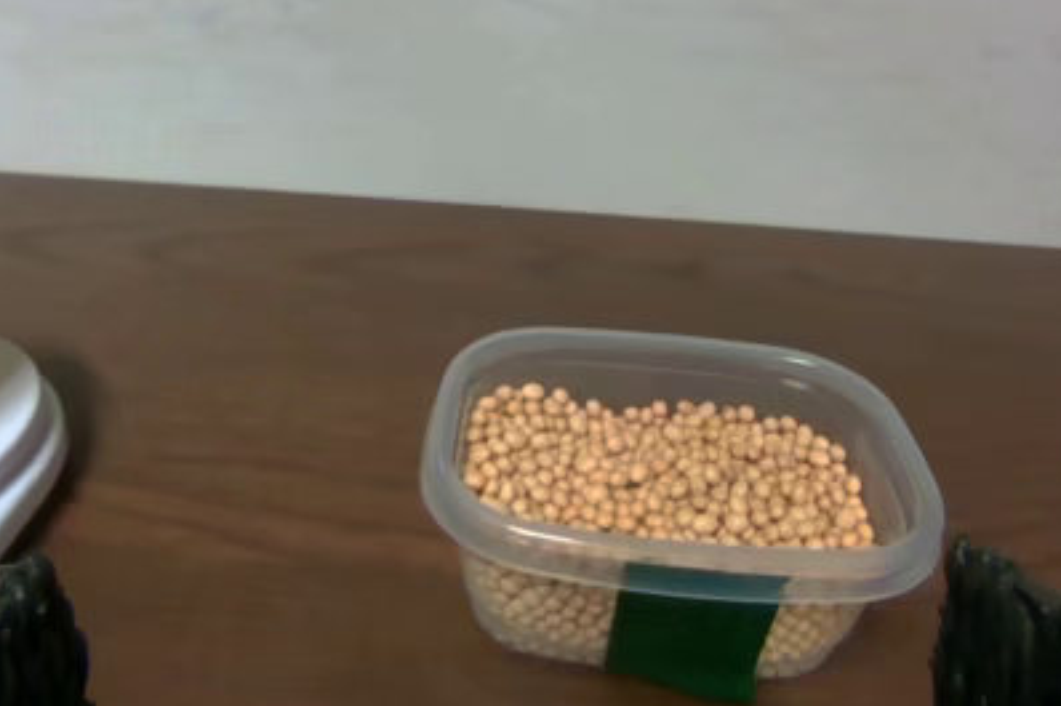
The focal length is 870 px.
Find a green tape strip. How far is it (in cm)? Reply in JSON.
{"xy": [689, 640], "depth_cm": 26.8}
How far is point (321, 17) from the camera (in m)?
0.560
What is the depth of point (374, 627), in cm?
30.4
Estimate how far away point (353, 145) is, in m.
0.605
